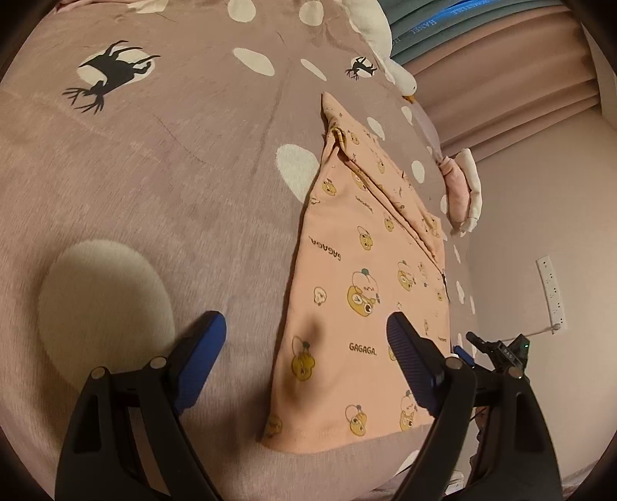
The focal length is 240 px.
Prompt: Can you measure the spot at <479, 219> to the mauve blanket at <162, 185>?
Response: 159.8 cm.

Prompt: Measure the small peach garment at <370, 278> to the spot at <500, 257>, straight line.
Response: 129.4 cm.

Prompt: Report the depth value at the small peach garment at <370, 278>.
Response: 21.9 cm.

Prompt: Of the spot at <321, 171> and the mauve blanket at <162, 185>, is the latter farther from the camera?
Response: No.

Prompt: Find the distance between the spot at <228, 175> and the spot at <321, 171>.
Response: 10.3 cm.

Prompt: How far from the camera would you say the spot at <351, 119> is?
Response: 35.8 cm.

